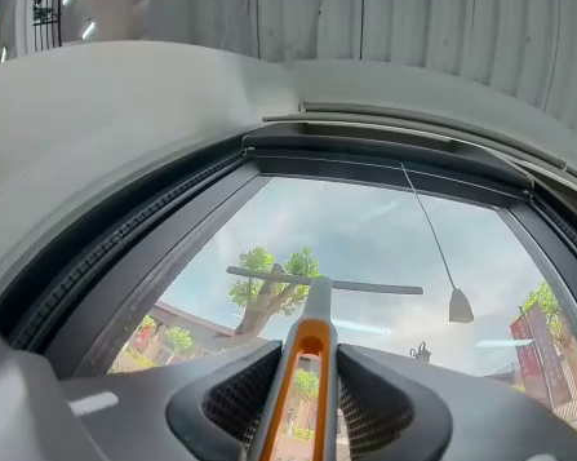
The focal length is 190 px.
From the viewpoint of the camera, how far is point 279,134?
50.7 centimetres

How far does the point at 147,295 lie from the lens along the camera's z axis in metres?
0.272

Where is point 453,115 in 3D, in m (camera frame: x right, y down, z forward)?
(0.879, -0.663, 0.776)

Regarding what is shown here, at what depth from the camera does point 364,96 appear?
36.57 inches

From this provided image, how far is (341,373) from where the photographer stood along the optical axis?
0.079 m

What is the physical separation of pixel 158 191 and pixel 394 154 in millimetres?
501

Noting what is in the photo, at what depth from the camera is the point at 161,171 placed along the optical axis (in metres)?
0.335

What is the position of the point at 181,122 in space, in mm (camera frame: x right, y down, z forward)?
(-232, -233, 375)

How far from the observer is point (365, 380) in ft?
0.199

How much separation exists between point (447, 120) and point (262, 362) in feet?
4.288

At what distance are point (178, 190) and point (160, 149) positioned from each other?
0.106 meters

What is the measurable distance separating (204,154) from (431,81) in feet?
3.765

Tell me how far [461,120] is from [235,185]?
1.224 meters

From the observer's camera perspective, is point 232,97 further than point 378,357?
Yes

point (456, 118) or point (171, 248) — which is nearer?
point (171, 248)

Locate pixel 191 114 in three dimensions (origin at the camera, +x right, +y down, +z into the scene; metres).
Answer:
(-0.221, -0.262, 0.395)

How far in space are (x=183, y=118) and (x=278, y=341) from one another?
47.0cm

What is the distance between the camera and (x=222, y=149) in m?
0.481

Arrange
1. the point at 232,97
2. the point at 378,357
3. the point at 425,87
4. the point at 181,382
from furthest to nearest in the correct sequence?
1. the point at 425,87
2. the point at 232,97
3. the point at 378,357
4. the point at 181,382

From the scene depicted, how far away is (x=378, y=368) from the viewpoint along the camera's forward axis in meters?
0.059

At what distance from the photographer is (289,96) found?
2.874 ft

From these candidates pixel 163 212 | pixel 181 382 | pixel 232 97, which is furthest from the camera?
pixel 232 97

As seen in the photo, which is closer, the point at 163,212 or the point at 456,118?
the point at 163,212
